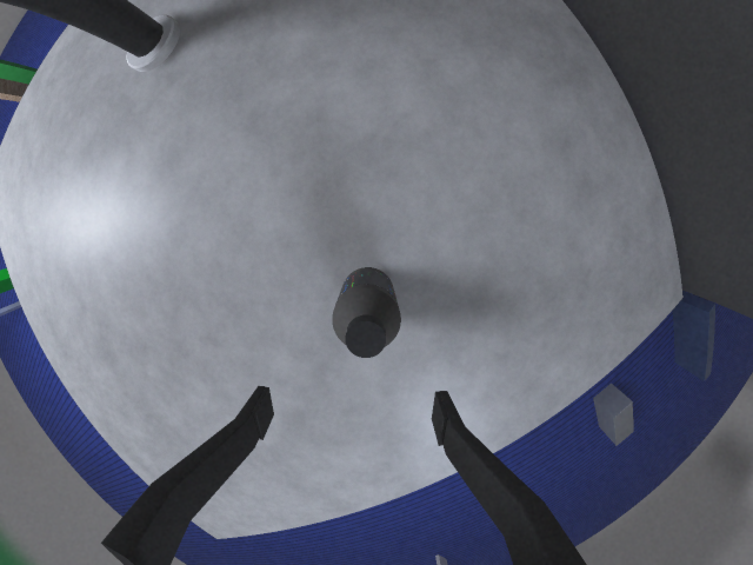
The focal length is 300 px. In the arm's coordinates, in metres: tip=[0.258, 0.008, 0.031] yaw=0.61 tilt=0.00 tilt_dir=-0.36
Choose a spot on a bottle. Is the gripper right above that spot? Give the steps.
Bottle: at (366, 312)
Where the gripper would land: (357, 346)
Gap right in the image ≈ 0.006 m
Gap up in the image ≈ 0.020 m
Image right, in the arm's axes = (cos(yaw), sin(yaw)) = (cos(0.61), sin(0.61)) = (0.820, 0.573)
Image up, in the arm's axes = (-sin(yaw), cos(yaw)) = (-0.573, 0.820)
Move = gap right × image right + gap up × image up = 0.006 × (0.820, 0.573) + 0.020 × (-0.573, 0.820) = (-0.007, 0.020) m
New position = tip + move = (0.258, 0.008) + (-0.007, 0.020) = (0.251, 0.028) m
Distance to move = √((-0.007)² + 0.020²) = 0.021 m
Lined up (within 0.02 m)? 0.021 ≥ 0.02, so no
